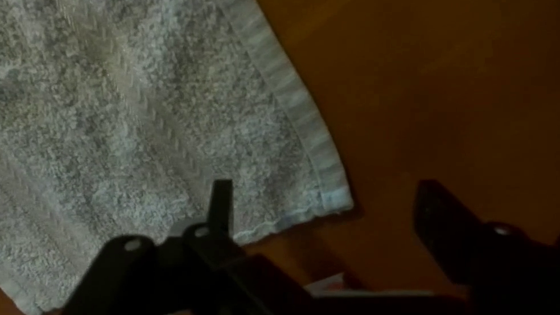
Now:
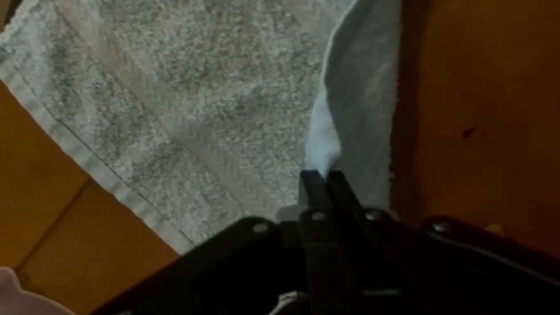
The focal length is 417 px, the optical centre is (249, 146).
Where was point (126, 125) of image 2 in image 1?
out of view
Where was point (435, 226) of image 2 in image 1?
on the gripper
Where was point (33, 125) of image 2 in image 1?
out of view
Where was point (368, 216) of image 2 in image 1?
on the gripper
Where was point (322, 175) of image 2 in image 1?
moved
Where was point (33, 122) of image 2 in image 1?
out of view
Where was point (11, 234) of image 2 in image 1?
out of view
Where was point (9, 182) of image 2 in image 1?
out of view
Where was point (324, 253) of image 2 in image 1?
on the gripper
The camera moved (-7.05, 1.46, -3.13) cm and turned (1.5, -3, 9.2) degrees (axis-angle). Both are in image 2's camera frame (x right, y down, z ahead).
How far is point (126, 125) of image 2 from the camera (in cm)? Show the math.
In image 1: out of view, so can't triangulate
Depth: about 24.4 cm
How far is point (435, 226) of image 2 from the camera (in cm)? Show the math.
In image 1: it moves with the camera, so can't triangulate
Depth: about 12.1 cm
